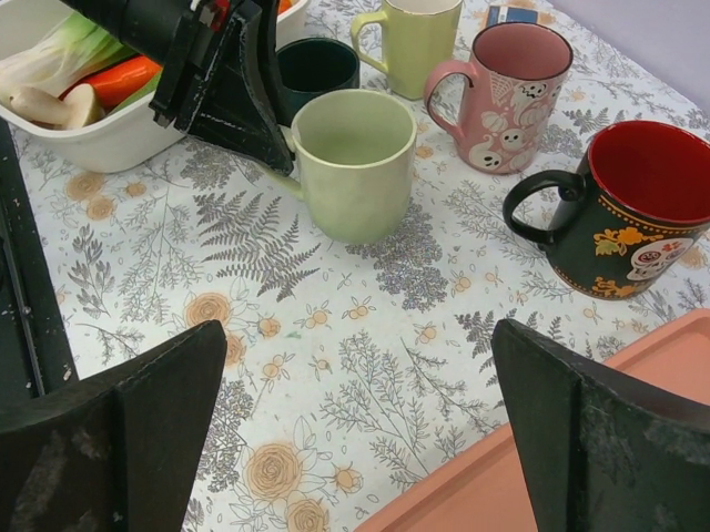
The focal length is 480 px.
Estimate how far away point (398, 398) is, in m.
0.376
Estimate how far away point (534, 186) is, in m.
0.366
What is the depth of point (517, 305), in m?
0.418
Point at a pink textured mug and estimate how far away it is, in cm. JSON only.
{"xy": [530, 85], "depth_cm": 39.8}
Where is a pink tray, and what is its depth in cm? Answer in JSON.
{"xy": [697, 357], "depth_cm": 37.2}
